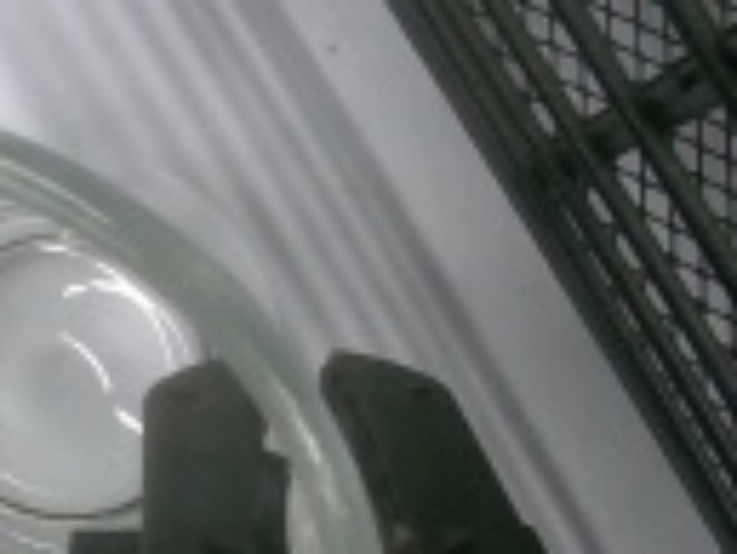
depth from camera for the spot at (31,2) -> About 176 millimetres.
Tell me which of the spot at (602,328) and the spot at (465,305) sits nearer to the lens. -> The spot at (602,328) is nearer the lens.
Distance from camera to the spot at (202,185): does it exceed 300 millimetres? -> No
